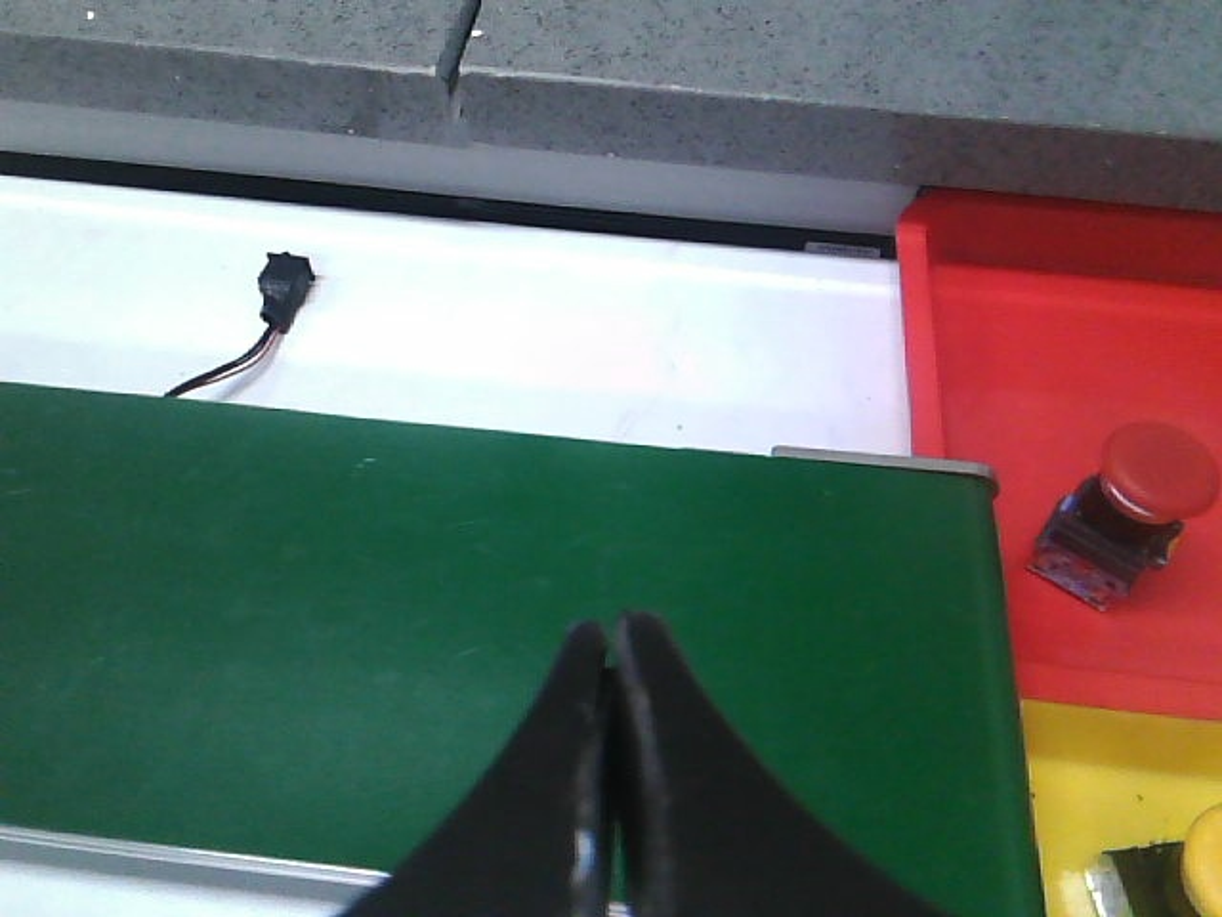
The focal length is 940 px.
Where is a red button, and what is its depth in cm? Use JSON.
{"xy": [1159, 476], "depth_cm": 32.2}
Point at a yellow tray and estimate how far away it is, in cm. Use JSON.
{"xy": [1117, 778], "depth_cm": 34.0}
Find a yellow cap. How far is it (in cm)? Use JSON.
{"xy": [1203, 845], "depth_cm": 25.8}
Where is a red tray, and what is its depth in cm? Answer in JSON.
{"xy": [1062, 319], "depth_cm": 46.2}
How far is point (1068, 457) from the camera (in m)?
0.417
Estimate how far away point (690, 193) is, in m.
0.477
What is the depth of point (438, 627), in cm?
29.8
